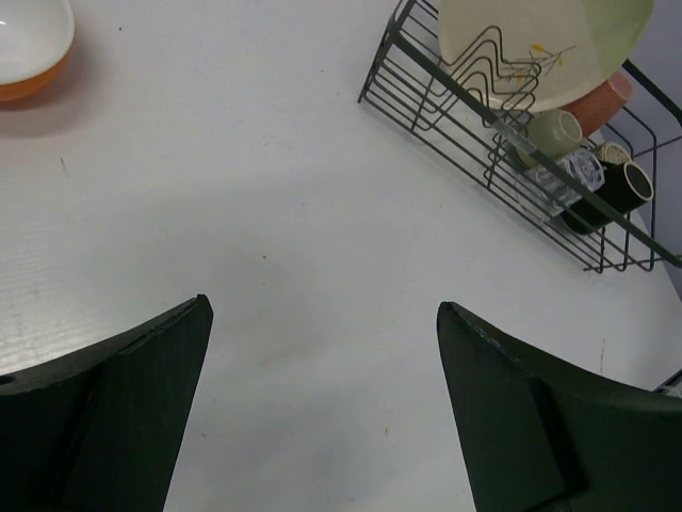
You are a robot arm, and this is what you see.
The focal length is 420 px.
Operator: If someone accidentally deleted half the image and the part of the small speckled bowl at pixel column 36, row 27 vanished, which half went, left or right?
[A] left
[B] right
Robot: [A]
Operator: If the gripper closed right now aiming at the dark cup at pixel column 626, row 191, on which side of the dark cup at pixel column 626, row 191, from the camera's view, would the gripper close, right or left?
[A] left
[B] right
Robot: [A]
Operator: A vertical line starts at the photo's centre and slides sideways. To cross the dark cup at pixel column 626, row 191 before reaching a side edge, which way should it slide, right or left?
[A] right
[B] left
Robot: [A]
